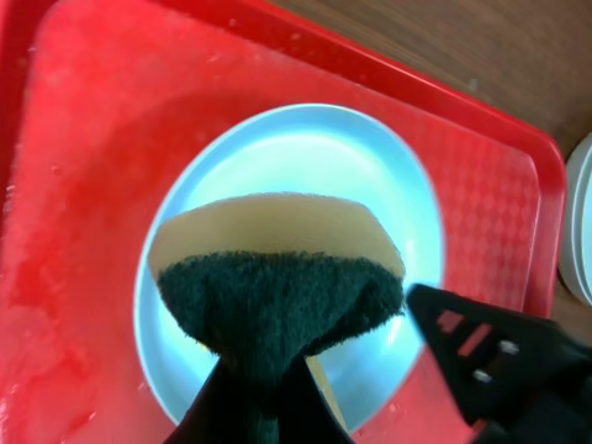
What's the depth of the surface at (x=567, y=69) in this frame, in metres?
Looks like 0.380 metres.
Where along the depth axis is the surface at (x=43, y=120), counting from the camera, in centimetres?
Depth: 16.3 centimetres.
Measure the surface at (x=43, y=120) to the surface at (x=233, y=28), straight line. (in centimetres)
Roughly 10.3 centimetres.
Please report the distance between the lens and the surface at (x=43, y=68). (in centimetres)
Its depth is about 16.2 centimetres.
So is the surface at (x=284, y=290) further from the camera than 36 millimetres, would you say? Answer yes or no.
yes
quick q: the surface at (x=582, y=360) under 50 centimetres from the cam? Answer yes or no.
yes
